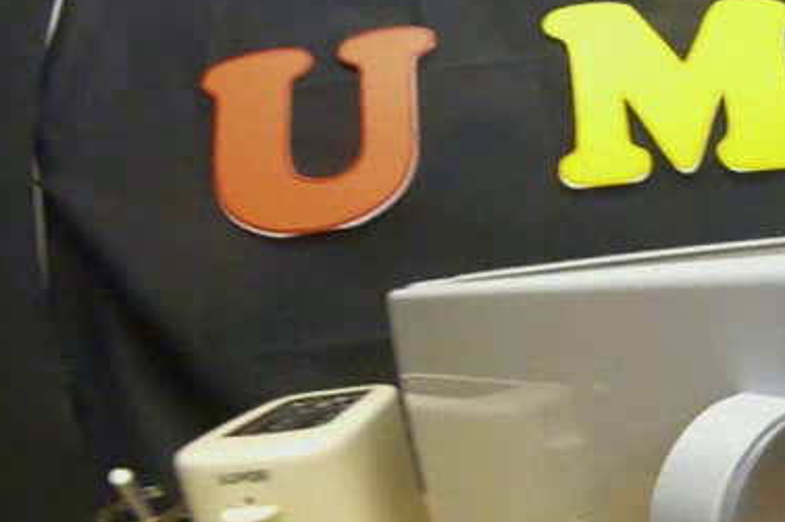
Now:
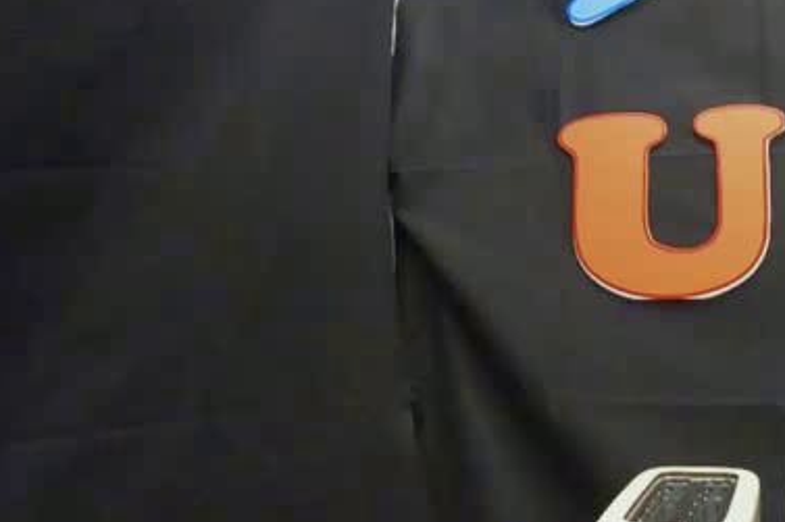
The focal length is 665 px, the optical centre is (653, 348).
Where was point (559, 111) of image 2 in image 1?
[205, 57]
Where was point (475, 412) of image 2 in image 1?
[140, 391]
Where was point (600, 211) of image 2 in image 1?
[242, 150]
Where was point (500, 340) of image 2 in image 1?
[153, 305]
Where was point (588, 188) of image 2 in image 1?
[229, 129]
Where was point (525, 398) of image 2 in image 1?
[184, 366]
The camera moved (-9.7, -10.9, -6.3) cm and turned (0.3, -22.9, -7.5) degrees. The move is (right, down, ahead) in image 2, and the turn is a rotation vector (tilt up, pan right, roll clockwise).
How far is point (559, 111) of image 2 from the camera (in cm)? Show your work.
Match in image 1: (205, 57)
Lens distortion: too large to triangulate
Depth ≈ 90.8 cm
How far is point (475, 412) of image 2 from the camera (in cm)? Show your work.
Match in image 1: (140, 391)
Lens distortion: too large to triangulate
Depth ≈ 97.4 cm
